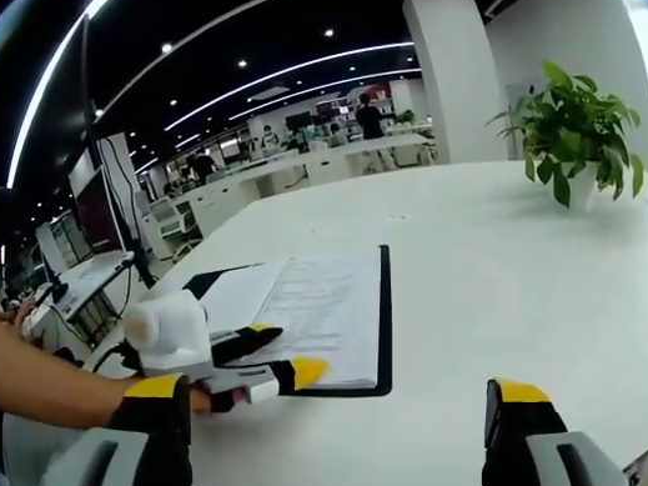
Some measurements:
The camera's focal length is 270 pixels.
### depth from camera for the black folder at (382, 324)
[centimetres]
Approximately 31.0 centimetres.

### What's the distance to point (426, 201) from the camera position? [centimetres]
Somewhere near 67.0 centimetres.

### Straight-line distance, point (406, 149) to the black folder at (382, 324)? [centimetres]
Around 507.3 centimetres, point to point.

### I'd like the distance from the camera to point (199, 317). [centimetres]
Roughly 19.0 centimetres.

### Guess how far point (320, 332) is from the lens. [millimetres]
The camera is 312 millimetres from point (320, 332).

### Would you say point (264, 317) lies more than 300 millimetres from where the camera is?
yes

